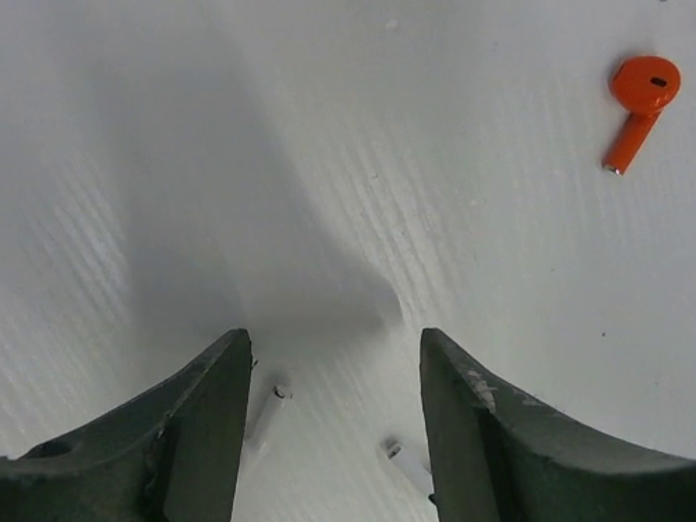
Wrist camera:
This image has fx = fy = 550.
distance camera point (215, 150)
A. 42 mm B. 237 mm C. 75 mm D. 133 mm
D.
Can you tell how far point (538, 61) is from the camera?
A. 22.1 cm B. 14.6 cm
B.
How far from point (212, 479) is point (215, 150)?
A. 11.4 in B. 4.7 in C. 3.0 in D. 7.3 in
C.
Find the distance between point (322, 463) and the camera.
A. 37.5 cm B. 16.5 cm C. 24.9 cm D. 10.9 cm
B.
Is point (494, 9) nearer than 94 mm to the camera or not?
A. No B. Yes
A.
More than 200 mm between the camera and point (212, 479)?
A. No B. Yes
A.
